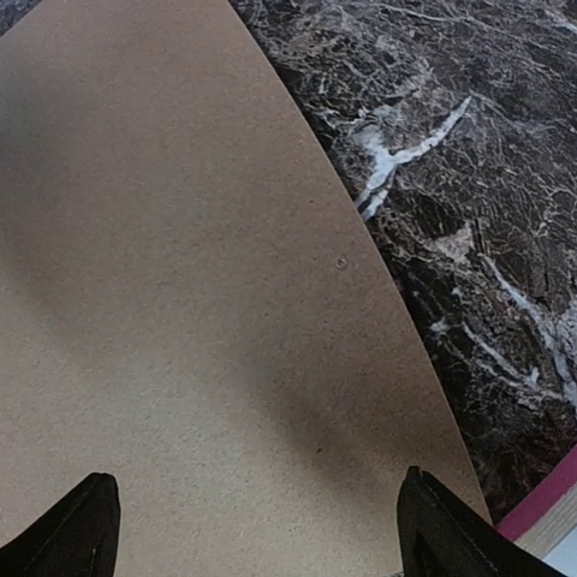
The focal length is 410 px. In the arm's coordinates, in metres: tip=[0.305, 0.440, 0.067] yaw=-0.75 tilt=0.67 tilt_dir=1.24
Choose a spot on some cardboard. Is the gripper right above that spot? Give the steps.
Cardboard: pixel (156, 303)
Where the gripper would land: (299, 455)
Gap right in the image ≈ -0.060 m
Gap up in the image ≈ 0.057 m
Image right, in the arm's axes = (cos(yaw), sin(yaw)) = (cos(-0.75), sin(-0.75)) = (0.732, -0.682)
Image up, in the arm's axes = (-sin(yaw), cos(yaw)) = (0.682, 0.732)
Move = gap right * image right + gap up * image up = -0.060 * (0.732, -0.682) + 0.057 * (0.682, 0.732) = (-0.005, 0.083) m
Target = tip + move = (0.305, 0.440) + (-0.005, 0.083) = (0.300, 0.523) m
Distance to move = sqrt((-0.005)^2 + 0.083^2) = 0.083 m
Lined up (within 0.02 m)? 0.083 >= 0.02, so no
